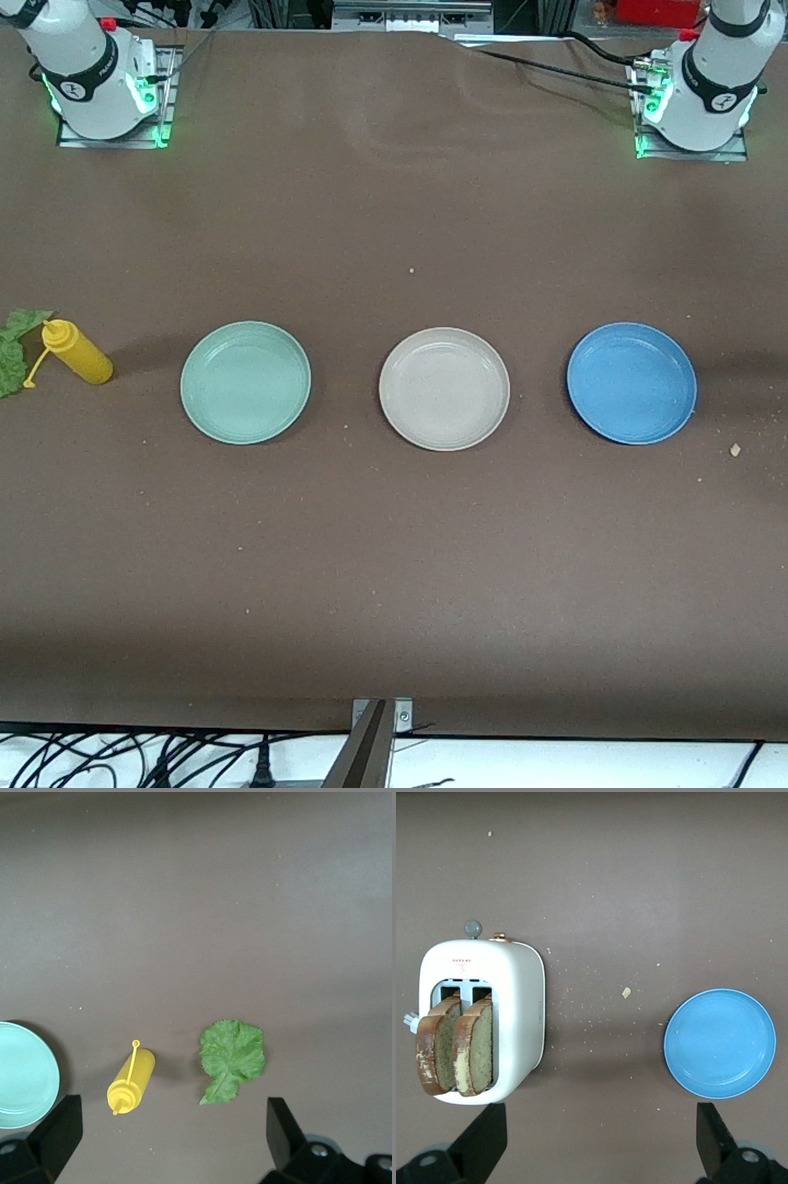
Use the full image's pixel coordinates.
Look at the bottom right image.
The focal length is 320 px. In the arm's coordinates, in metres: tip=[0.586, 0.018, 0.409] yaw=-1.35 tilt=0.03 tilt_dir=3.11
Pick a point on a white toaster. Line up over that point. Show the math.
White toaster: at (520, 1001)
Where the gripper would land: (619, 996)
Error right in the picture: about -0.131 m
Error up in the picture: about 0.016 m
Picture right, in the arm's axes = (cos(yaw), sin(yaw)) = (cos(-1.35), sin(-1.35)) = (0.219, -0.976)
Picture up, in the arm's axes = (-sin(yaw), cos(yaw)) = (0.976, 0.219)
Move = error right * picture right + error up * picture up = -0.131 * (0.219, -0.976) + 0.016 * (0.976, 0.219) = (-0.013, 0.131) m
Goal = tip + move = (0.586, 0.018) + (-0.013, 0.131) = (0.573, 0.149) m
Distance to move = sqrt((-0.013)^2 + 0.131^2) = 0.132 m
Lined up before moving (within 0.02 m)? 0.132 >= 0.02, so no
